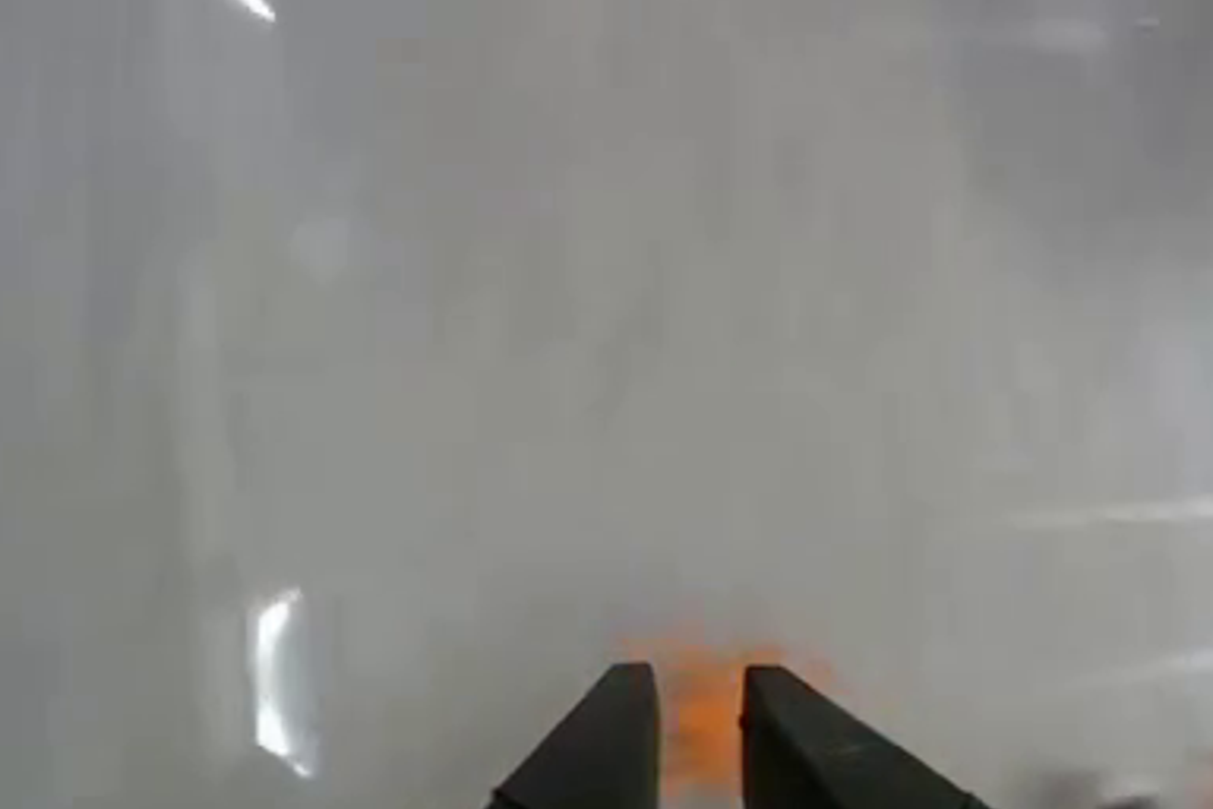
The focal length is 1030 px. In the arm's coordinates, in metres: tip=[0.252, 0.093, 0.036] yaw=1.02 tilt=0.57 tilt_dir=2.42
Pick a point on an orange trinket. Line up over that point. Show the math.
Orange trinket: pixel (702, 737)
Spot straight below the gripper: (661, 737)
Error right in the image ≈ 0.006 m
Error up in the image ≈ -0.001 m
Image right, in the arm's axes = (cos(yaw), sin(yaw)) = (cos(1.02), sin(1.02)) = (0.523, 0.852)
Image up, in the arm's axes = (-sin(yaw), cos(yaw)) = (-0.852, 0.523)
Move = error right × image right + error up × image up = 0.006 × (0.523, 0.852) + (-0.001) × (-0.852, 0.523) = (0.004, 0.005) m
Goal = tip + move = (0.252, 0.093) + (0.004, 0.005) = (0.256, 0.098) m
Distance to move = √(0.004² + 0.005²) = 0.006 m
Lined up already (within 0.02 m)? 0.006 < 0.02, so yes
